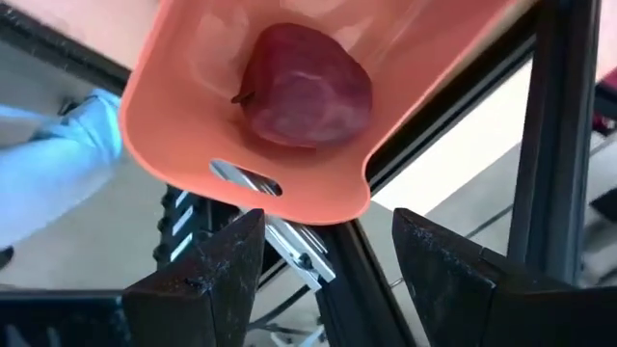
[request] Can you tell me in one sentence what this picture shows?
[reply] It shows a dark red, fruit-like object lying in an orange-pink tray, seen from just above a pair of black gripper fingers.
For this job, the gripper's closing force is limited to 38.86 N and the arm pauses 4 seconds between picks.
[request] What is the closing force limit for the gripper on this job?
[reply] The closing force is limited to 38.86 N.
[request] What's the grasp width for the dark red fruit at (304, 87)? Roughly is fine. Use a full sentence.
[reply] Width-wise, the dark red fruit at (304, 87) comes in at 77 mm.
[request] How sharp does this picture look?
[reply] Somewhat soft and blurry
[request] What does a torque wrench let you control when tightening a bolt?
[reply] How much turning force is applied
[request] What depth would a depth sensor at the camera report for the dark red fruit at (304, 87)? Roughly is fine. Use a full sentence.
[reply] From the lens, the dark red fruit at (304, 87) is about 161 mm away.
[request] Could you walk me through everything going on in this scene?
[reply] A dark red, rounded object that looks like a fruit sits in an orange-pink tray or scoop with a slot near its end. Black gripper fingers show at the bottom of the view, with black frame bars and some metal hardware around the tray. At the left edge there is something light blue, possibly a gloved hand, and the background is pale and blurry.
